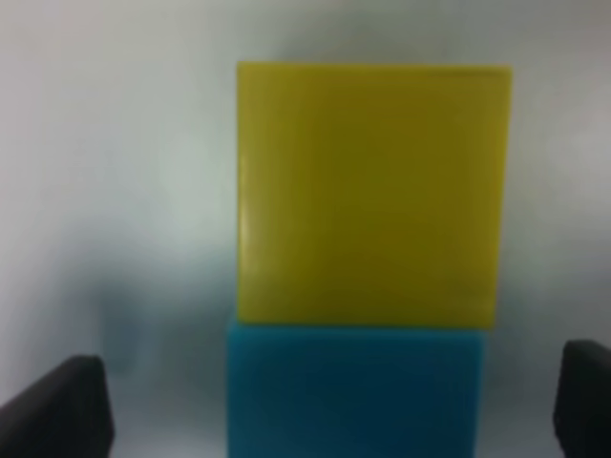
### what depth is the surface at [331, 309] at
Options: 2 cm | 10 cm | 5 cm | 1 cm
10 cm

### what depth is the surface at [74, 272] at
Options: 13 cm | 28 cm
13 cm

### what depth is the surface at [64, 135] at
Options: 28 cm | 13 cm
13 cm

### what depth is the surface at [273, 43] at
Options: 7 cm | 4 cm | 21 cm | 12 cm
12 cm

### what depth is the surface at [377, 241] at
Options: 10 cm | 21 cm
10 cm

### what depth is the surface at [223, 87] at
Options: 6 cm | 12 cm | 1 cm | 3 cm
12 cm

